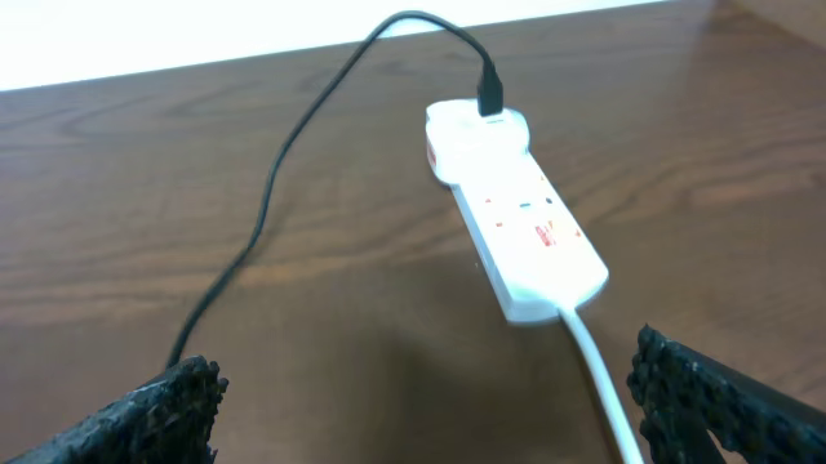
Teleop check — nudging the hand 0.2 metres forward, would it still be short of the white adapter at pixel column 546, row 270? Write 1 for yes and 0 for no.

0

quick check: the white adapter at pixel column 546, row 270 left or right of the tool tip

Going by the photo, right.

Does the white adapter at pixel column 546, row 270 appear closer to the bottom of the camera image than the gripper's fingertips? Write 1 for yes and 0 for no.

0.

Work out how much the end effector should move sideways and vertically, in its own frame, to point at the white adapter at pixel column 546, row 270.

Shift 0.078 metres right and 0.050 metres down.

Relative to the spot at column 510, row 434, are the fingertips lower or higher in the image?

In the image, the fingertips appear higher than the spot at column 510, row 434.

